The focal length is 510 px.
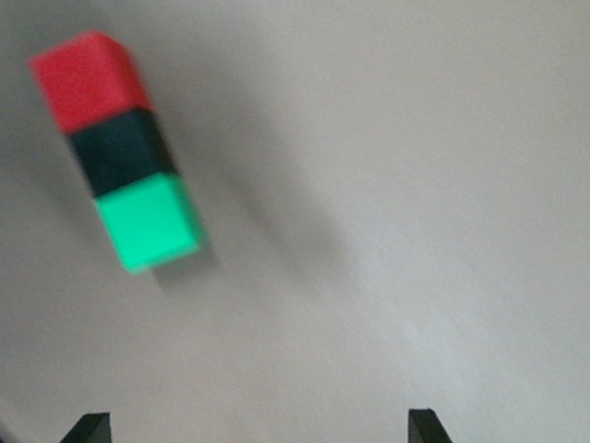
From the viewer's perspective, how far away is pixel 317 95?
0.854 ft

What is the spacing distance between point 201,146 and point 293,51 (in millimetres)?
68

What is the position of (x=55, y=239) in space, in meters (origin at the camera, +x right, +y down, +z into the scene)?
(-0.128, 0.009, 0.268)

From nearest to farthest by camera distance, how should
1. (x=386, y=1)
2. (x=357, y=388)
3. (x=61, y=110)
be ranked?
1. (x=61, y=110)
2. (x=386, y=1)
3. (x=357, y=388)

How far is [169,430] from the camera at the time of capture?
0.278 m

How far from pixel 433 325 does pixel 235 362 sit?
110 mm

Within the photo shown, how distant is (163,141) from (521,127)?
18.4 cm

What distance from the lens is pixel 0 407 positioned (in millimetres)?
276

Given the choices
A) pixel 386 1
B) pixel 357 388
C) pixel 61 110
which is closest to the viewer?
pixel 61 110

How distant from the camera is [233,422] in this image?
0.912ft

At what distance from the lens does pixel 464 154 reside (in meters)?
0.263

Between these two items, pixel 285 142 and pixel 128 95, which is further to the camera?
pixel 285 142

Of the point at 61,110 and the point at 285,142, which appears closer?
the point at 61,110

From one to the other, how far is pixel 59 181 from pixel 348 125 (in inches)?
6.09

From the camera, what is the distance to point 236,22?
257mm

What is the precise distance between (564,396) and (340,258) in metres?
0.148

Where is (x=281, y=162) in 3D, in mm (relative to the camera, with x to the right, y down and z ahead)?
(-7, -31, 264)

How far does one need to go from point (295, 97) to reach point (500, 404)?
7.95 inches

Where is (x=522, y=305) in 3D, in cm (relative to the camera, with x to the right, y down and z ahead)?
(12.3, 4.5, 27.1)

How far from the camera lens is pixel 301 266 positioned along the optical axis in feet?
0.883

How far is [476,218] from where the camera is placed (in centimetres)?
26.6

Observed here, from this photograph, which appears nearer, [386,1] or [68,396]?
[386,1]

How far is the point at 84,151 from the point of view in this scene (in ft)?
0.755
